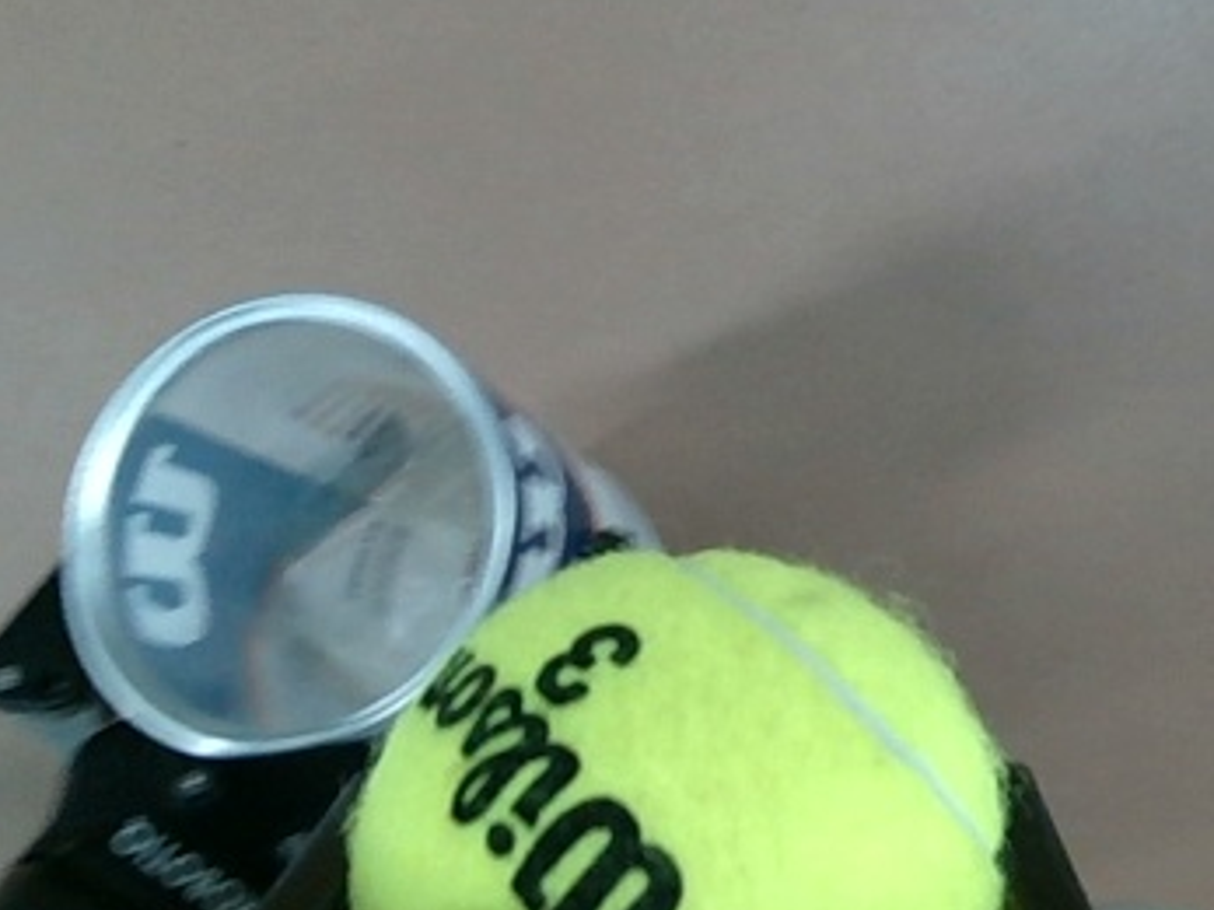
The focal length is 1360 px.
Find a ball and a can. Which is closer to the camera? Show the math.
Ball: at (676, 841), depth ≈ 12.4 cm
Can: at (309, 495), depth ≈ 26.4 cm
Comparison: 12.4 < 26.4
Closer to the camera: ball
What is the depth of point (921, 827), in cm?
12.7
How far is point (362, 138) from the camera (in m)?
0.43
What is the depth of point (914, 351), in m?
0.44
